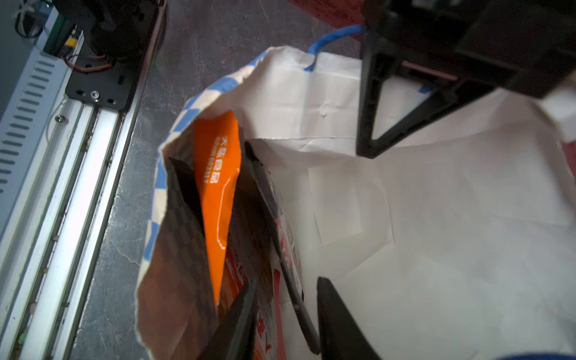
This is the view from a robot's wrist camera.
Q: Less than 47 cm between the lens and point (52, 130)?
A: Yes.
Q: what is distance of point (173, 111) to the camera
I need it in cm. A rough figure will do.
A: 34 cm.
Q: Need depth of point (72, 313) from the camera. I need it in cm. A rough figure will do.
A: 25 cm.
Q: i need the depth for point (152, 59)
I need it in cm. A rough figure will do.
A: 34 cm.
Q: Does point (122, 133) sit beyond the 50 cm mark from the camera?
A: No.
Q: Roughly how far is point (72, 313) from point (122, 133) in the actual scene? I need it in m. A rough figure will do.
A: 0.23 m.
